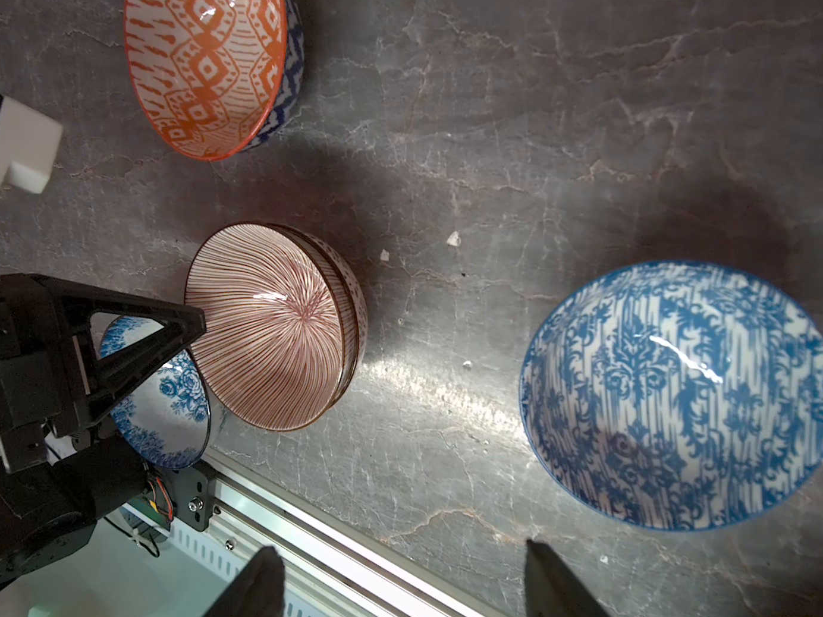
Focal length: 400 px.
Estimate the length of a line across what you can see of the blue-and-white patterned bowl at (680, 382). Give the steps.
True size ~ 11.5 cm
Edges: (680, 262), (680, 530)
Apparent size = 530 - 262 = 268 px
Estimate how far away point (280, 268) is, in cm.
25.6
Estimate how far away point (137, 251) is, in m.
0.355
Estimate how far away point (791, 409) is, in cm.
16.9
